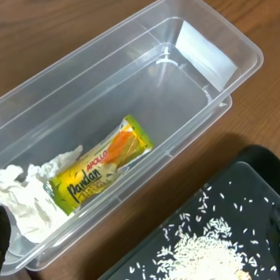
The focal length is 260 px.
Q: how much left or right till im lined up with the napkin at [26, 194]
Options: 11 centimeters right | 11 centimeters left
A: 11 centimeters left
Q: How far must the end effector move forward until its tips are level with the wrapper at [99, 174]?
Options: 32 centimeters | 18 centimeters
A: 18 centimeters
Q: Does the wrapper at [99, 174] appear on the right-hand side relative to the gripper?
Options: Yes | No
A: No
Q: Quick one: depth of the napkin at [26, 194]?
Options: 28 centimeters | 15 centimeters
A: 28 centimeters
